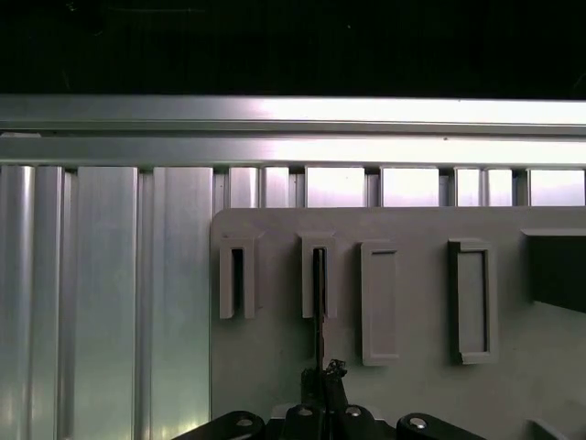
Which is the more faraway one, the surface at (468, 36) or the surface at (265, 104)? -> surface at (468, 36)
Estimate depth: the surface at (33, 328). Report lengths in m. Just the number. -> 0.184
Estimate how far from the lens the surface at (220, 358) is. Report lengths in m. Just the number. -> 0.181
